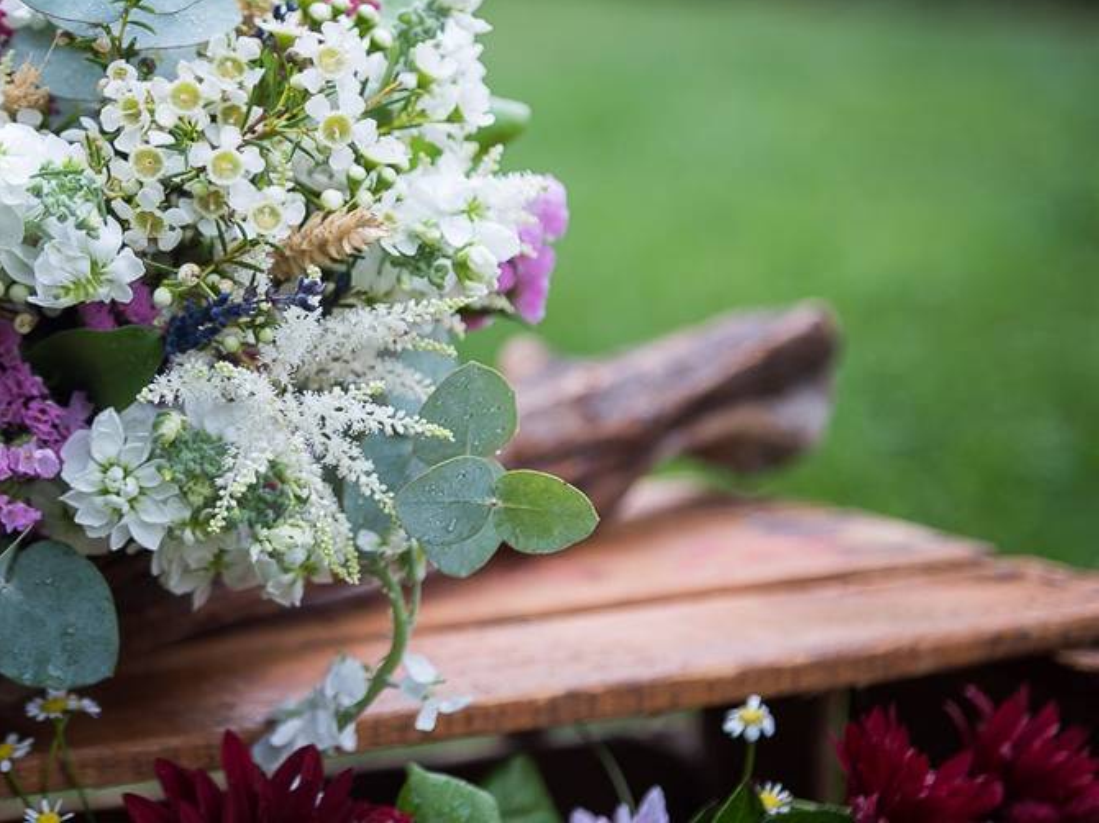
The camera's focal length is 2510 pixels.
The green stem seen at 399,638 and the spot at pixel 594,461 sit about 9 in from each other.
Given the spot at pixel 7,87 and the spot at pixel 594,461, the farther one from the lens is the spot at pixel 594,461.
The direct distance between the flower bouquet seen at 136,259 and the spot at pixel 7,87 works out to 3 in.
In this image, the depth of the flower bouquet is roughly 28 in.
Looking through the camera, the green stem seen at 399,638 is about 30 in away.
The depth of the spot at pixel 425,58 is 30 in.
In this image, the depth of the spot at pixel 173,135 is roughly 29 in.
